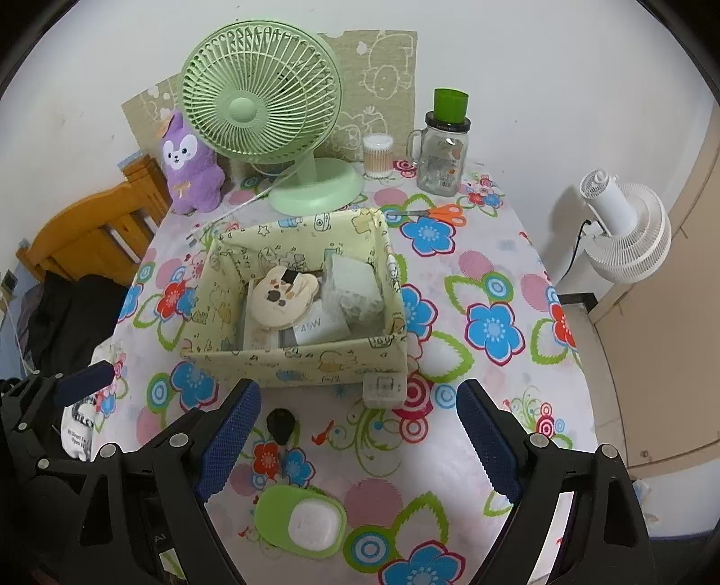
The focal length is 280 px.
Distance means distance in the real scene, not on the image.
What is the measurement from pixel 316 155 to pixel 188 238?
1.012ft

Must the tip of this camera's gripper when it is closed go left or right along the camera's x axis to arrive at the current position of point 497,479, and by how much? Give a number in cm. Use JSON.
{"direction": "right", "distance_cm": 4.4}

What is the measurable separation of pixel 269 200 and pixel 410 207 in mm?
255

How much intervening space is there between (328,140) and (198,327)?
0.453 metres

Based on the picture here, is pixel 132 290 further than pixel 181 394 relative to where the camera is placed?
Yes

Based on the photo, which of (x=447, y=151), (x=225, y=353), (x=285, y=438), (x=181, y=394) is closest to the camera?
(x=225, y=353)

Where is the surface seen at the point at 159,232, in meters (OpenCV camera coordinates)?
(-0.429, -0.164, 0.471)

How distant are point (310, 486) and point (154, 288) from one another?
407mm

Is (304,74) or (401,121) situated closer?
(304,74)

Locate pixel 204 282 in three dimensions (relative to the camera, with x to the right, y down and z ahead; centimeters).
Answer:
(-16.0, -2.7, 25.7)

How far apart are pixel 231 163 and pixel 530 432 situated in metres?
0.709

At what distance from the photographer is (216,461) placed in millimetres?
68

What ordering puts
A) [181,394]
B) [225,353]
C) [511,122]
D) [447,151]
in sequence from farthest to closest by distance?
1. [511,122]
2. [447,151]
3. [181,394]
4. [225,353]

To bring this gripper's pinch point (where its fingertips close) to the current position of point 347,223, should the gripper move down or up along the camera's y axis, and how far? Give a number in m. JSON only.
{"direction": "up", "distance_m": 0.129}

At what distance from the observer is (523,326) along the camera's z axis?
313mm

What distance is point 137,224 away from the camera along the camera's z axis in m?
0.548

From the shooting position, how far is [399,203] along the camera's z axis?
0.445 m

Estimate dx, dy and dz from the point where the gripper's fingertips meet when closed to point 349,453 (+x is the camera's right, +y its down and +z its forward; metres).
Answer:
(-0.010, 0.111, 0.125)

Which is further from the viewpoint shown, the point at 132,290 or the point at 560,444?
the point at 132,290

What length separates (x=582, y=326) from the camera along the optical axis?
1.071 metres

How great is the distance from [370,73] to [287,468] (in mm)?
612

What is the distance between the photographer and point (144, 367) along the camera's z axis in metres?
0.312

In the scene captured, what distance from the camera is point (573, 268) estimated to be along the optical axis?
0.913 metres

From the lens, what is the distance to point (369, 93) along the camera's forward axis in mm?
405

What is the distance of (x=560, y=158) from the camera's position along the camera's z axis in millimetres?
488

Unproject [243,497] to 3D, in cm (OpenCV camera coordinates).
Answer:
(-12.4, 20.4, 22.9)

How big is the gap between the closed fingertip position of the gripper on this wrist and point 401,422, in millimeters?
167
